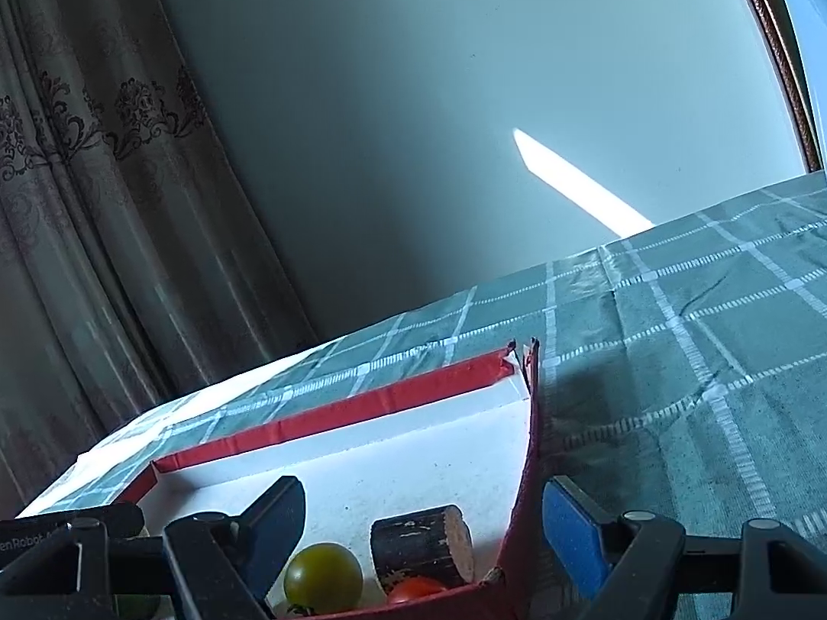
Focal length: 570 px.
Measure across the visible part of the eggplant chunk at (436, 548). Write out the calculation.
Actual span ≈ 4.0 cm
Edge pixels: (372, 563), (471, 541)
Span in the image = √((471 − 372)² + (563 − 541)²) = 101 px
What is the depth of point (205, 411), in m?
0.633
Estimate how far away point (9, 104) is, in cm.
79.8
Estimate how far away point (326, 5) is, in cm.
105.7
